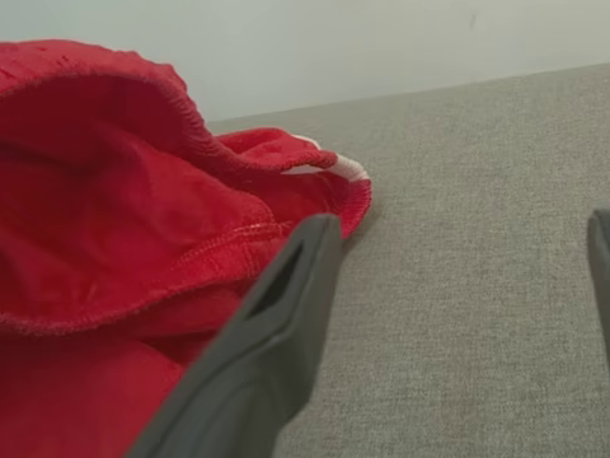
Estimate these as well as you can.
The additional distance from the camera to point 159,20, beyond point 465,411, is 43.8 cm.
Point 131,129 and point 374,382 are 11.9 cm apart.
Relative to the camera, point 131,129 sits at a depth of 23.2 cm.
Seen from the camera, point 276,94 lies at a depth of 64.4 cm.
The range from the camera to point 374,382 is 22.1 cm.
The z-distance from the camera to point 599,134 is 29.3 cm.
